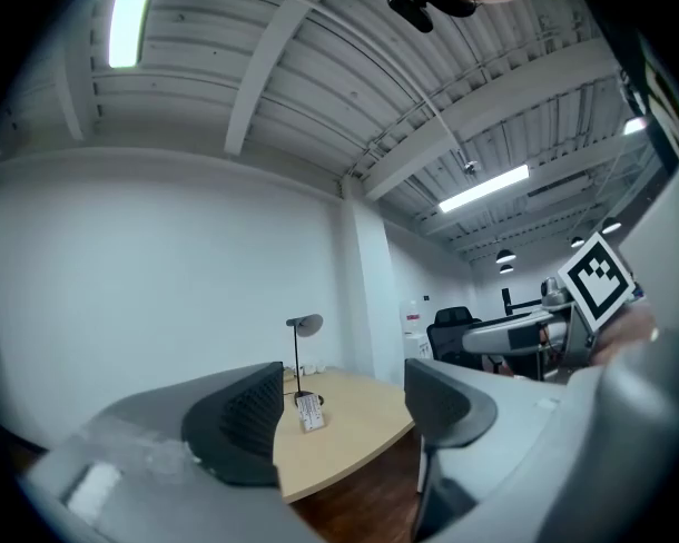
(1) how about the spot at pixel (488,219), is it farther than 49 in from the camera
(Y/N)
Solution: Y
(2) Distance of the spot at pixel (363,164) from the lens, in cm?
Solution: 188 cm
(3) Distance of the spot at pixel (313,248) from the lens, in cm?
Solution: 164 cm
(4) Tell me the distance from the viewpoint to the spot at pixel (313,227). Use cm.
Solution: 171 cm
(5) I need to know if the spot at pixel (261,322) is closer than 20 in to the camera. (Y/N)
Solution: N
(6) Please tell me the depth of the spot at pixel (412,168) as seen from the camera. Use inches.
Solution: 61 in
